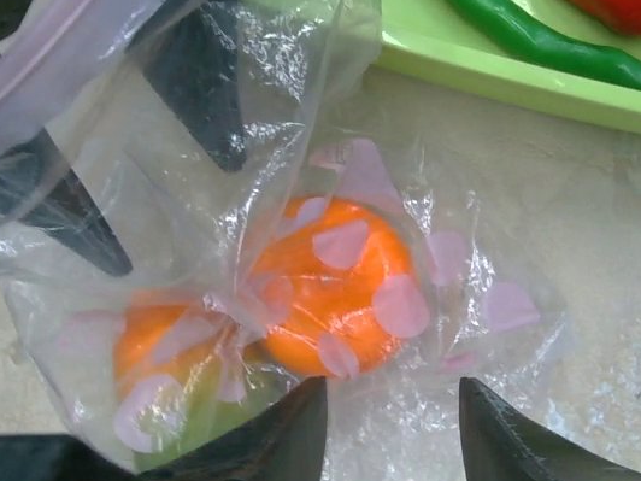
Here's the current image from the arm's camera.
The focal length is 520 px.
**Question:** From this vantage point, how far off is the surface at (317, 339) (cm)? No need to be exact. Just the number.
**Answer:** 21

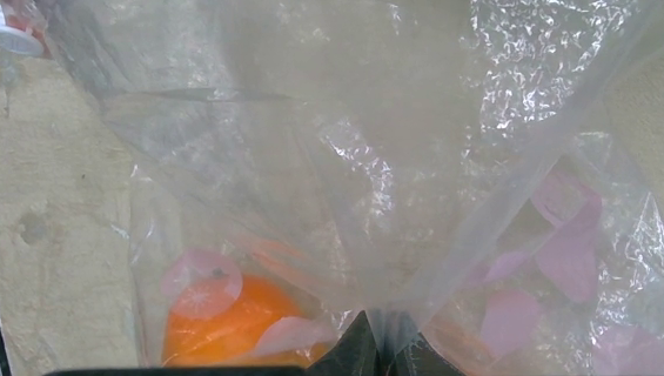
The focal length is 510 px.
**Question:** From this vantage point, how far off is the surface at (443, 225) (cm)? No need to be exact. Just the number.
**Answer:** 22

